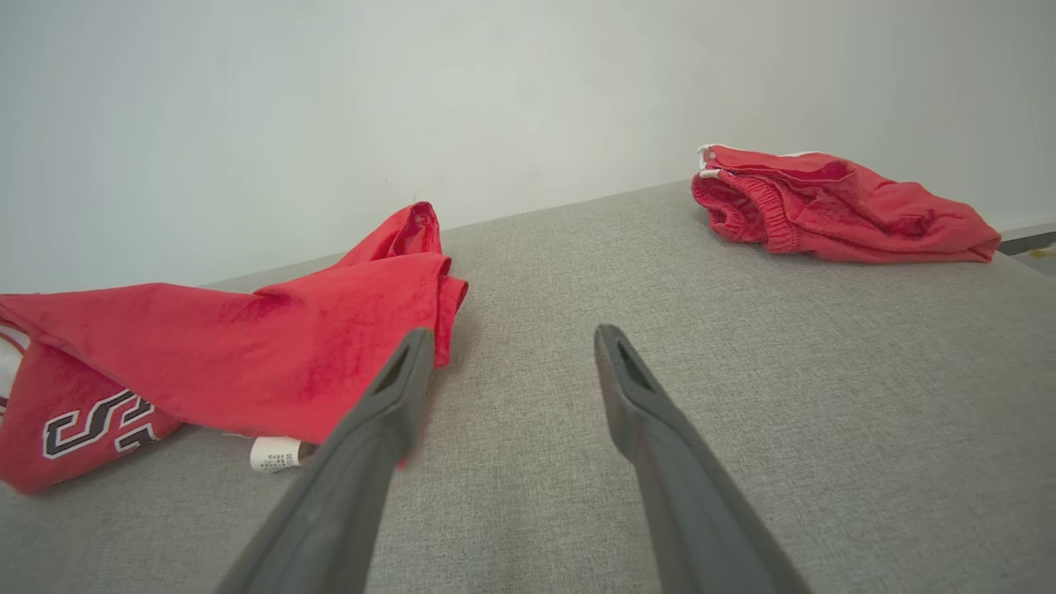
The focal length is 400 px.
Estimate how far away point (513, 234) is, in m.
0.41
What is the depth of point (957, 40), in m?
0.53
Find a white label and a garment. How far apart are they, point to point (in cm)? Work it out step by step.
White label: at (273, 454), depth ≈ 20.1 cm
Garment: at (797, 203), depth ≈ 26.6 cm
Offset across the image ≈ 34.2 cm
Depth offset = 26.6 - 20.1 = 6.5 cm
Total distance = √(offset across the image² + depth offset²) = √(34.2² + 6.5²) = 34.8 cm
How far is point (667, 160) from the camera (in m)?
0.61
